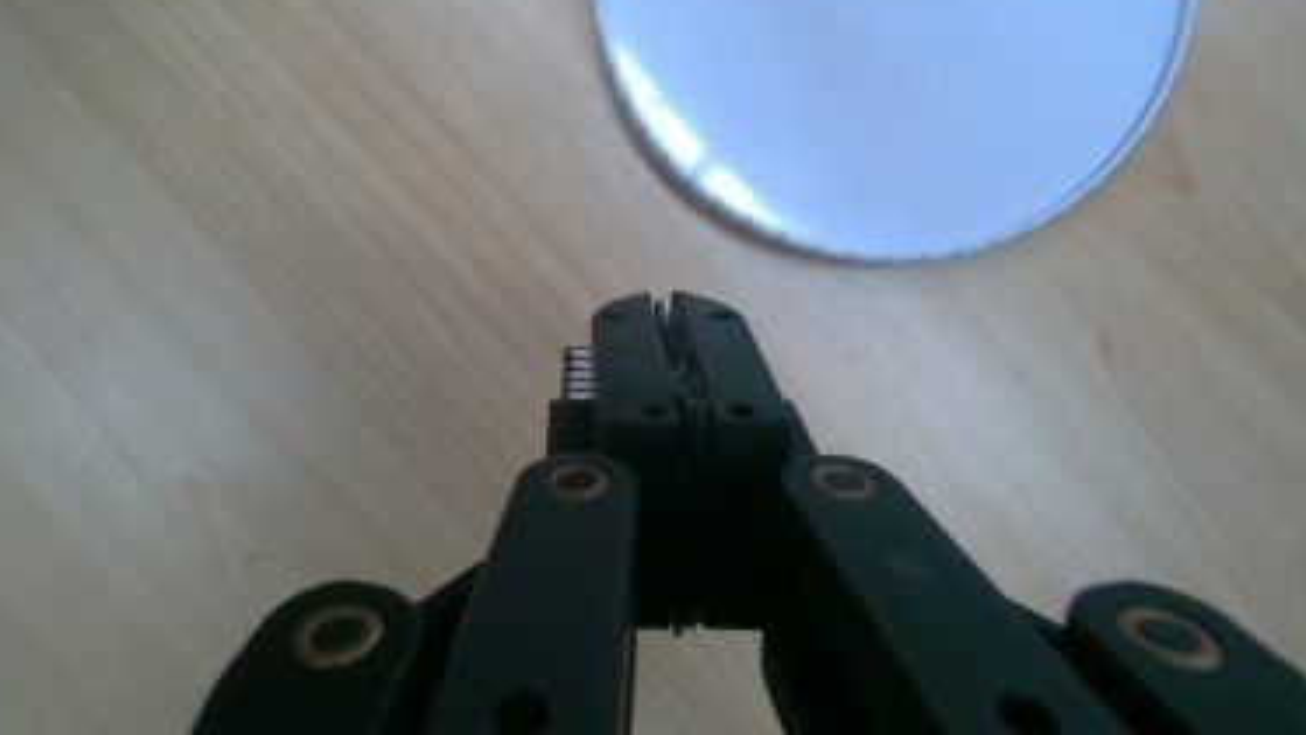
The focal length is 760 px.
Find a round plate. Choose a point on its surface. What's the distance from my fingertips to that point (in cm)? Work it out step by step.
Where the fingertips would meet: at (657, 358), depth ≈ 11.2 cm
Round plate: at (894, 61), depth ≈ 21.8 cm
Ahead = object depth - fingertip depth = 21.8 - 11.2 = 10.6 cm
Right of the fingertips ≈ 7.7 cm
Down from the fingertips ≈ -7.9 cm
Straight-line distance = √(ahead² + right² + down²) = √(10.6² + 7.7² + (-7.9)²) = 15.3 cm
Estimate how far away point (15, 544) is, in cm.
23.5
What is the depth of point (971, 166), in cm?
21.6
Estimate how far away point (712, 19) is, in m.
0.220
